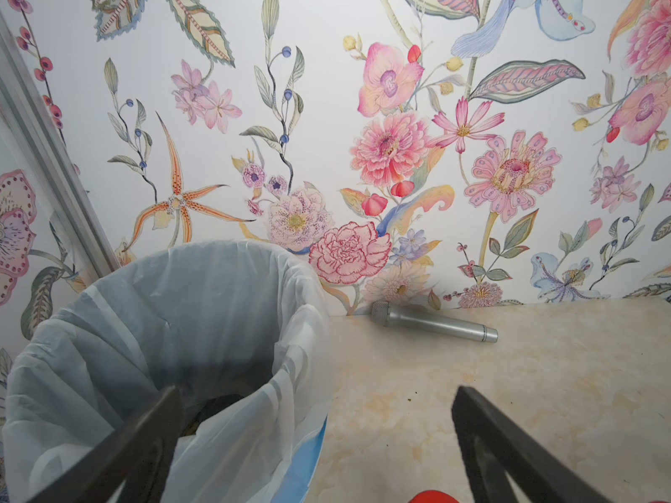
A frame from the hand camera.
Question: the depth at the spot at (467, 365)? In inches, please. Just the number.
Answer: 20.7

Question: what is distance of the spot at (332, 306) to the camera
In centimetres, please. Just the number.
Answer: 60.3

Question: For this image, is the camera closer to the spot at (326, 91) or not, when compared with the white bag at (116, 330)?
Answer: no

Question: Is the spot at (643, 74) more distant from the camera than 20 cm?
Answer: yes

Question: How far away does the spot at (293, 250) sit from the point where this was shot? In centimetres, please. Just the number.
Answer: 52.8

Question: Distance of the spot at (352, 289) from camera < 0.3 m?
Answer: no

